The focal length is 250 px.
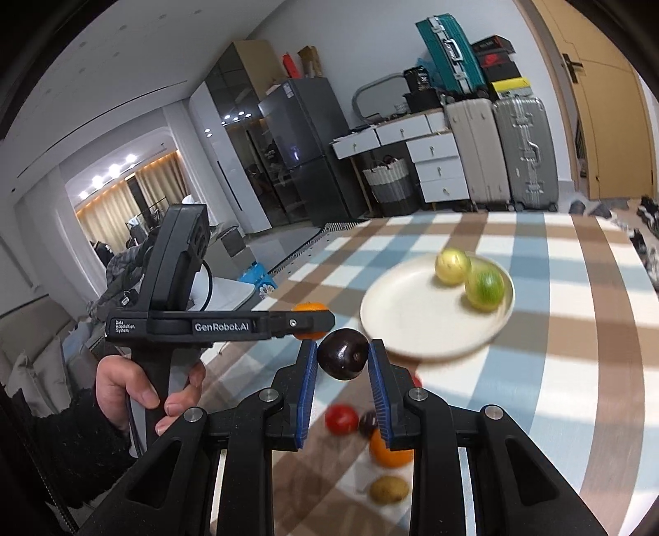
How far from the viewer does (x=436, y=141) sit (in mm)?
1402

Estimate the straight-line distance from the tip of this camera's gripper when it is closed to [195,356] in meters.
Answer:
0.122

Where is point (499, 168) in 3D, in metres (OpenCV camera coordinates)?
(1.006, -0.749, 1.259)

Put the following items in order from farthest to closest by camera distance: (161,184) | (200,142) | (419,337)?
(161,184), (200,142), (419,337)

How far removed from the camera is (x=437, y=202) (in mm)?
1754

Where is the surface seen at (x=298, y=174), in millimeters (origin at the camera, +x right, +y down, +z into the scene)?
(-416, -1076, 2262)

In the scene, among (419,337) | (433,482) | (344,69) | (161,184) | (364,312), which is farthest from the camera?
(161,184)

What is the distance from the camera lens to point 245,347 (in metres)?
0.398

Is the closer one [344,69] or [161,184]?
[344,69]

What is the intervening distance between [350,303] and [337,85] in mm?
2462

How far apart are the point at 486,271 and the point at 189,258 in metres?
0.294

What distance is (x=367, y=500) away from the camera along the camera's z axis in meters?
0.149

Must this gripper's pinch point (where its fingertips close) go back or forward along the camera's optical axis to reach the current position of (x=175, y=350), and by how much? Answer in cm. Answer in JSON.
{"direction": "forward", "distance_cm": 2.7}

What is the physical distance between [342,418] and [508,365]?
0.550 ft

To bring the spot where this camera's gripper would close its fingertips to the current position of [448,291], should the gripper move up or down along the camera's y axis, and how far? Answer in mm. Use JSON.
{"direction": "up", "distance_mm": 29}

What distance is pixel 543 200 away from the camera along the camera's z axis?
116.0 centimetres

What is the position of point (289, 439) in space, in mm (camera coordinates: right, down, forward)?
(-15, 44, 62)

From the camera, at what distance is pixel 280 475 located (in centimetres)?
19.0

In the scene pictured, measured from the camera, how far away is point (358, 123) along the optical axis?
206.7cm

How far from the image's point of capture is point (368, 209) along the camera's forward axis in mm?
2345

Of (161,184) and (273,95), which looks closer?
(273,95)

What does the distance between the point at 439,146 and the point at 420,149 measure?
0.144 meters

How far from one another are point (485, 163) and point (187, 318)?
1744mm

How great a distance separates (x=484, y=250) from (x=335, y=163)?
195.9 centimetres

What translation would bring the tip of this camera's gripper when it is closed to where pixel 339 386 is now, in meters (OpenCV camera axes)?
(-0.004, 0.076, 0.139)

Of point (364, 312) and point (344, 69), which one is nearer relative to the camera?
point (364, 312)

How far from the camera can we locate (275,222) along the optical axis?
3092mm
